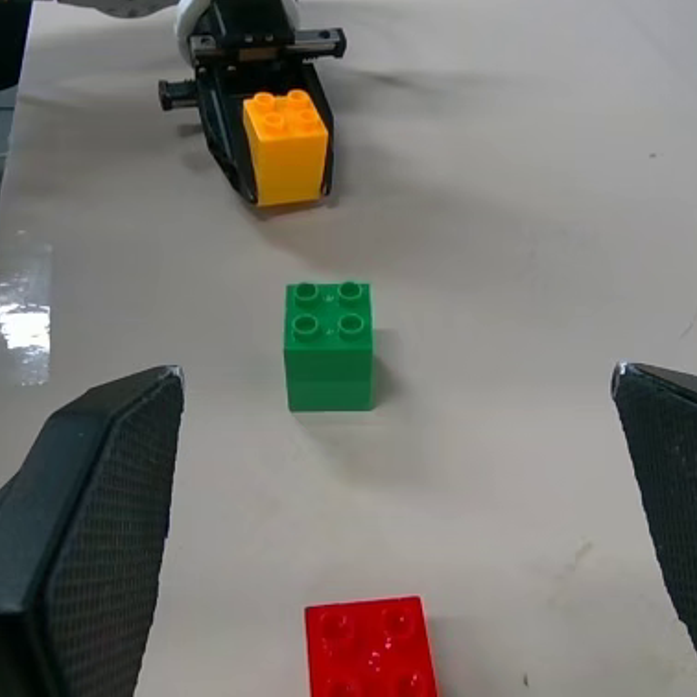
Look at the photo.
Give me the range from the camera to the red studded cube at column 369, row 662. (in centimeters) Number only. 17.3
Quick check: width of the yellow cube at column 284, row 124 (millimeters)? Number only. 31
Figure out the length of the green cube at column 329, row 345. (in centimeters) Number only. 4.3
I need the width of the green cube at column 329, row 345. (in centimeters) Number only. 2.7
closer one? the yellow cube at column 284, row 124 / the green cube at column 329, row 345 green cube
